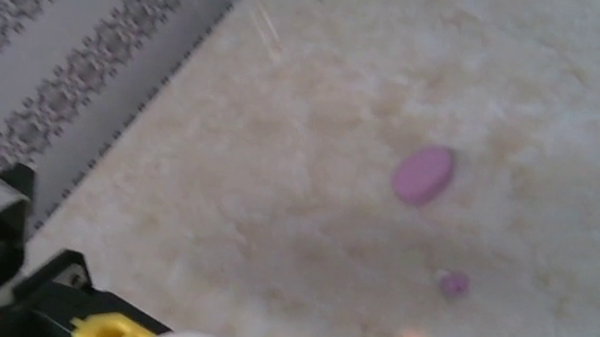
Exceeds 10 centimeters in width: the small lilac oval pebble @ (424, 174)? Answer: No.
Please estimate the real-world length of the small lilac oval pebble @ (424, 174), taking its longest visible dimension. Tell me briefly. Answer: My estimate is 6.4 centimeters.
